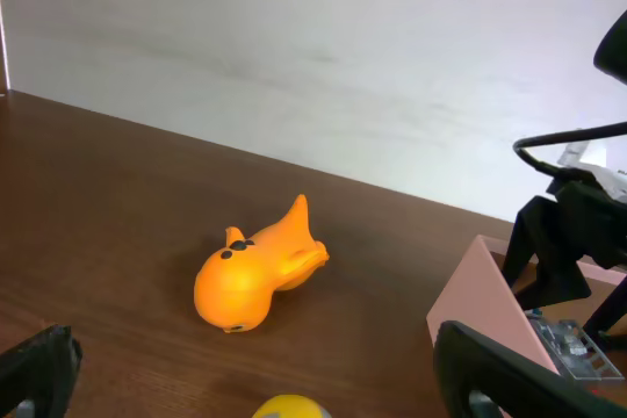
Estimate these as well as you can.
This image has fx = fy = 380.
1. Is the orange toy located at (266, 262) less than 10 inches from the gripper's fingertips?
Yep.
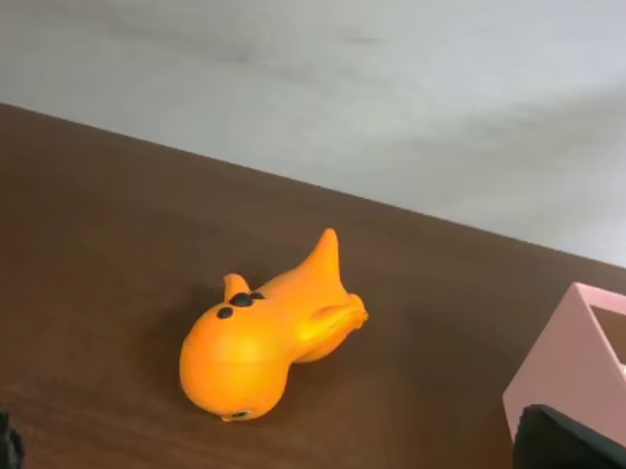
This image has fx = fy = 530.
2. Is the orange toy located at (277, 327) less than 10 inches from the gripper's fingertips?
Yep.
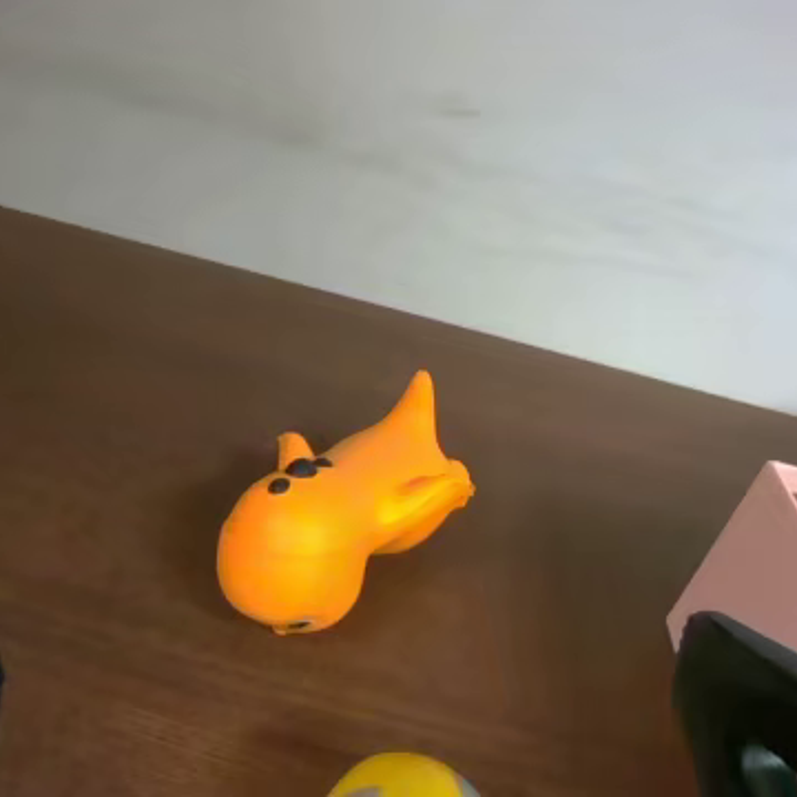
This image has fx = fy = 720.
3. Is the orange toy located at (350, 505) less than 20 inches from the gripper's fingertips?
Yep.
